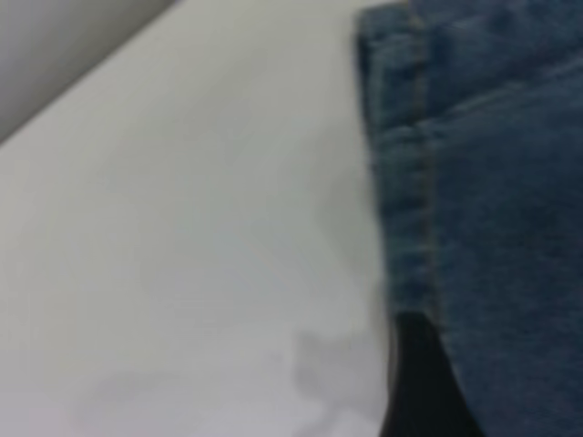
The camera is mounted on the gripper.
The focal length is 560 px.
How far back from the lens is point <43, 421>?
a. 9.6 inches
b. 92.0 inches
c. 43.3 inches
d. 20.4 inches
a. 9.6 inches
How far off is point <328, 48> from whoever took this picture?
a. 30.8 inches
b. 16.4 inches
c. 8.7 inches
c. 8.7 inches
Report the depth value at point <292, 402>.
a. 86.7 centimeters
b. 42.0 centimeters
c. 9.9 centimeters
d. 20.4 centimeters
d. 20.4 centimeters
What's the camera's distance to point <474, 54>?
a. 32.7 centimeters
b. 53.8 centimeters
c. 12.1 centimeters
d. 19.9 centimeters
d. 19.9 centimeters
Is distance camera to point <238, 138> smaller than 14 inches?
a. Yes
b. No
a. Yes
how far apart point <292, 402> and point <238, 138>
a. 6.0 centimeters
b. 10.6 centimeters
b. 10.6 centimeters
